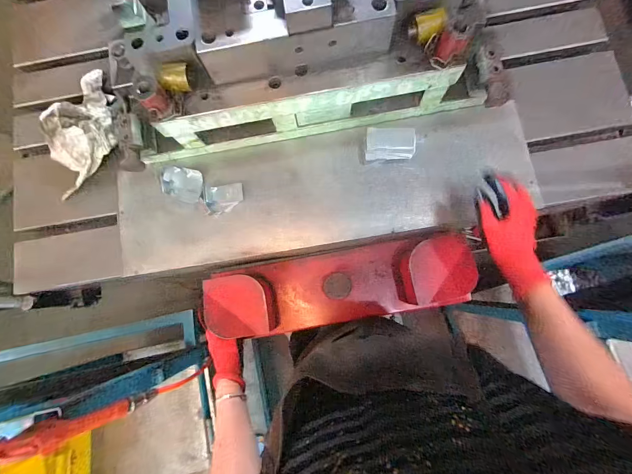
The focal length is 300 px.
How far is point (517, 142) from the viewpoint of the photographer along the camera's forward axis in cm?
58.2

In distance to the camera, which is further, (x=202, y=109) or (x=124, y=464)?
(x=124, y=464)

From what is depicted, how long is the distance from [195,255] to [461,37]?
0.57 meters

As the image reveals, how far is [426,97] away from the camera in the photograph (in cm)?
54.2

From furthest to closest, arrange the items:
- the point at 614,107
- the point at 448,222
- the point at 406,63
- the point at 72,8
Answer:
the point at 72,8 > the point at 614,107 > the point at 448,222 > the point at 406,63

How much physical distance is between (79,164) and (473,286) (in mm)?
799

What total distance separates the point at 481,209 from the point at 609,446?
12.10 inches

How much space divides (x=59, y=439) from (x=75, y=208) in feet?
1.63

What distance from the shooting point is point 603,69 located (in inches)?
25.06

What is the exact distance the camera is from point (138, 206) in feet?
1.93

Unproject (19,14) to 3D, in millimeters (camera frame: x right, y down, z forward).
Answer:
(-677, -507, 680)

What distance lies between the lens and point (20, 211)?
62.1cm

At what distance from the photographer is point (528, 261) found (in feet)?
1.38

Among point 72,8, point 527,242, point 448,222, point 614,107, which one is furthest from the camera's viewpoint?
point 72,8

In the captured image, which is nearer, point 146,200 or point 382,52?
point 382,52

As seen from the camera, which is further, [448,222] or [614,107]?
[614,107]

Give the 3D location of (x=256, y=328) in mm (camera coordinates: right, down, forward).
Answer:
(-112, 174, 564)

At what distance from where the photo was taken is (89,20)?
0.75 meters

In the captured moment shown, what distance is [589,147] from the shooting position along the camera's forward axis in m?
0.64

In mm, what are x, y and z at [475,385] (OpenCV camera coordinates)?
(134, 125, 252)

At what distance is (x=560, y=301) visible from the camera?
393 mm

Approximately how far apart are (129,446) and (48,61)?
947 mm

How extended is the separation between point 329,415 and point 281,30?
0.47m
